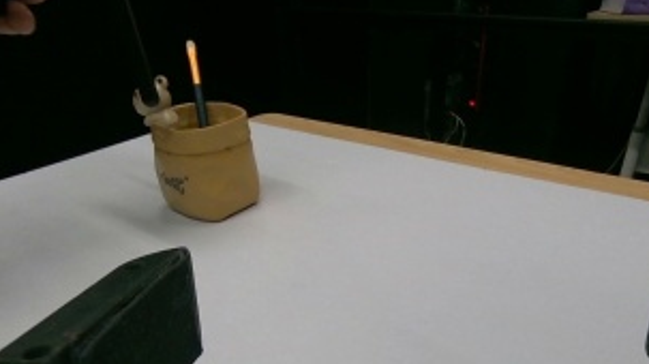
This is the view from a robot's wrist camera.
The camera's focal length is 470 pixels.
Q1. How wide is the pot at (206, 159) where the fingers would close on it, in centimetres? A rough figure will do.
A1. Best guess: 8 centimetres.

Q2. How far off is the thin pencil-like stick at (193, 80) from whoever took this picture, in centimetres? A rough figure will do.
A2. Depth: 37 centimetres.

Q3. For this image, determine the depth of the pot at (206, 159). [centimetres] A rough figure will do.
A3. About 35 centimetres from the camera.

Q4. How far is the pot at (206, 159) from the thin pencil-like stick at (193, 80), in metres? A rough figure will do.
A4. Estimated: 0.08 metres.

